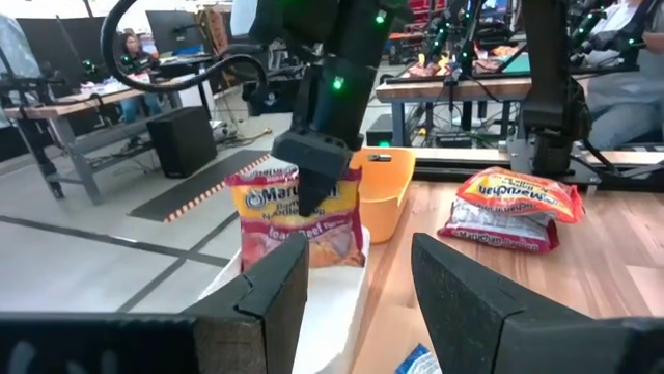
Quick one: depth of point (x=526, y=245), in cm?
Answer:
42.9cm
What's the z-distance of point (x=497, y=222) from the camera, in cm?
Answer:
45.0cm
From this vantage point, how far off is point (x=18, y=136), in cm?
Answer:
362.4cm
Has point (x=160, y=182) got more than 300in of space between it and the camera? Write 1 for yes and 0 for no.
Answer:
0
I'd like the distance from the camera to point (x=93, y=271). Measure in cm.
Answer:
205.1cm
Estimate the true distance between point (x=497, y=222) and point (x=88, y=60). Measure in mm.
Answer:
4324mm
